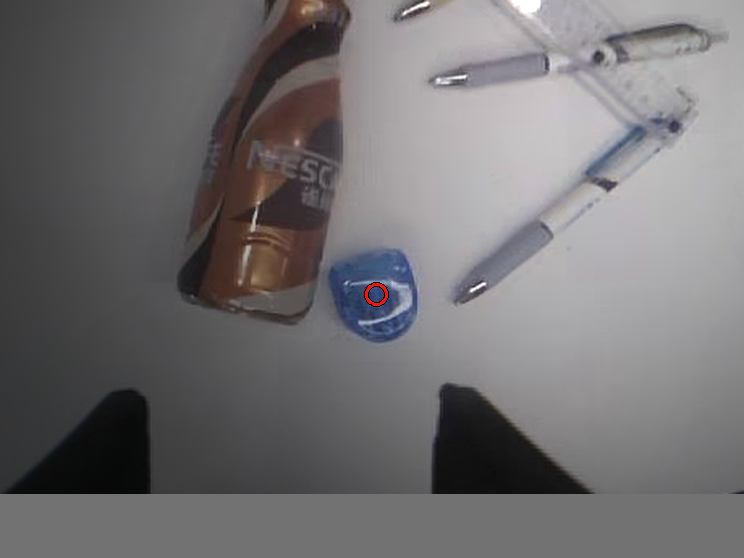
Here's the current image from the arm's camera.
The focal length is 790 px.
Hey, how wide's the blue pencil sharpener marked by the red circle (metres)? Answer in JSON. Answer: {"result_m": 0.037}
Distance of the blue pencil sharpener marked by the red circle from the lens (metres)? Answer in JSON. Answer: {"result_m": 0.356}
